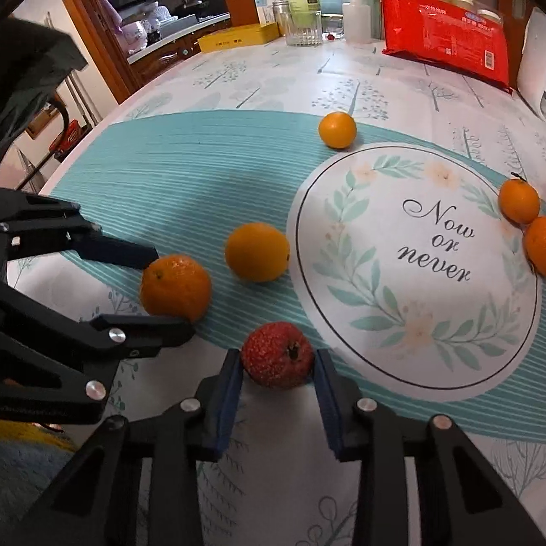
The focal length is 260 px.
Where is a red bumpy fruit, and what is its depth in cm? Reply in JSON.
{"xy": [277, 355], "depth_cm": 10.6}
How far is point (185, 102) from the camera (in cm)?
27.9
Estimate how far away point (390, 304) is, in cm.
13.5
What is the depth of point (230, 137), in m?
0.217
